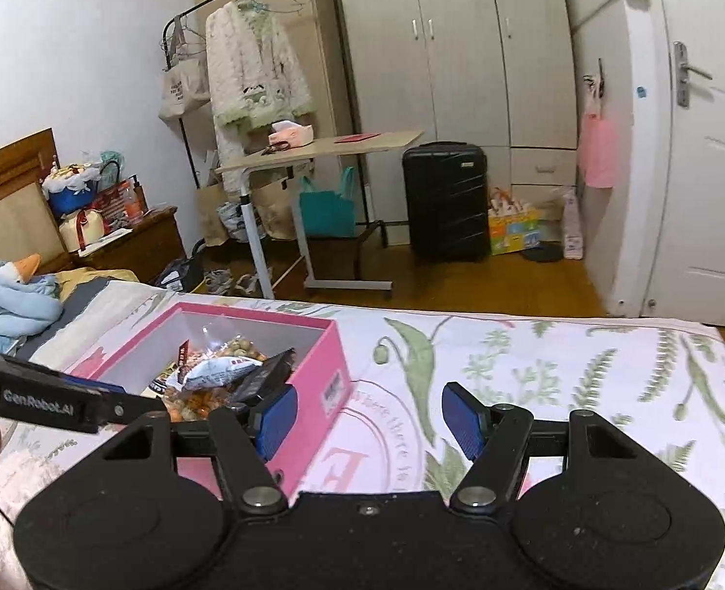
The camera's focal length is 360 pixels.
farther of the surface at (124, 161) and the surface at (524, 442):
the surface at (124, 161)
sensor-to-surface at (249, 352) distance:
43 cm
nearest to cam (the surface at (217, 47)|the surface at (322, 186)):
the surface at (217, 47)
spatial distance the surface at (613, 224) to the surface at (249, 352):
131 cm
